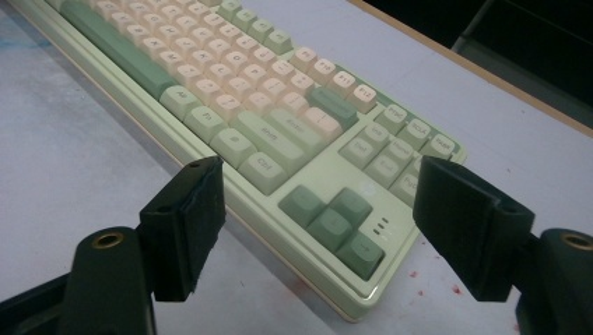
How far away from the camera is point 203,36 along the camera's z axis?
0.23m

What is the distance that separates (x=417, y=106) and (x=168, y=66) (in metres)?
0.23

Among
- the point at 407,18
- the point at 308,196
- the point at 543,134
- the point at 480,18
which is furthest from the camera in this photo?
the point at 407,18

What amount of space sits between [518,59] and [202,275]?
5.576 feet

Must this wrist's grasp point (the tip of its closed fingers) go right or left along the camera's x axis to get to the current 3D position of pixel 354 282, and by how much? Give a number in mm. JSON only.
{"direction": "right", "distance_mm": 19}

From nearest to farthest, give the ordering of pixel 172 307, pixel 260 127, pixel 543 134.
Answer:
pixel 172 307, pixel 260 127, pixel 543 134

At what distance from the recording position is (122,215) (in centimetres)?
15.7

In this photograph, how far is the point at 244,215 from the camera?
16.3cm

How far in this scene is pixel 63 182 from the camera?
0.524 ft

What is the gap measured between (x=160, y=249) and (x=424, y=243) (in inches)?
6.82

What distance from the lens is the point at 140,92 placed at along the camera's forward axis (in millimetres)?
188

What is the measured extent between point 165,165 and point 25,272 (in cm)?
8.0

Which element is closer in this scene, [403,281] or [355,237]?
[355,237]

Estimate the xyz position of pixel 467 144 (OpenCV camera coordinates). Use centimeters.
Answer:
(16.2, -2.2, 28.5)

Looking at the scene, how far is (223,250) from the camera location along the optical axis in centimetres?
15.8

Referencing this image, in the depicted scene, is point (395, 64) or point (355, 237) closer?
point (355, 237)

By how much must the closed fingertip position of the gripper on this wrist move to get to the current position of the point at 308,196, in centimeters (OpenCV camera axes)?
(-0.2, 0.9, 4.7)

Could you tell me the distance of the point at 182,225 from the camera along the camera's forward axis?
0.227ft

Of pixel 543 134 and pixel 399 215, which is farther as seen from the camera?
pixel 543 134

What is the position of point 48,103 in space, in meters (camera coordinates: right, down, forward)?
(-0.157, -0.040, 0.191)

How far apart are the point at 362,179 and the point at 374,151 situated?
0.02m

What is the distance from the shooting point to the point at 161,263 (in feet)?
0.23

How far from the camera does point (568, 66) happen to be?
1.27 meters

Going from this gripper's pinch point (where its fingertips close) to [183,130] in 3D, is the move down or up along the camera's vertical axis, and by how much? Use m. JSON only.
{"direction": "up", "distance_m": 0.028}

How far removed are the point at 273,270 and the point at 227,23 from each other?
200mm

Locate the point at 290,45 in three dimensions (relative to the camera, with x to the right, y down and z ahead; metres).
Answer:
(-0.005, -0.100, 0.249)

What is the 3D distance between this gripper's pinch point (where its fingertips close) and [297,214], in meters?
0.05
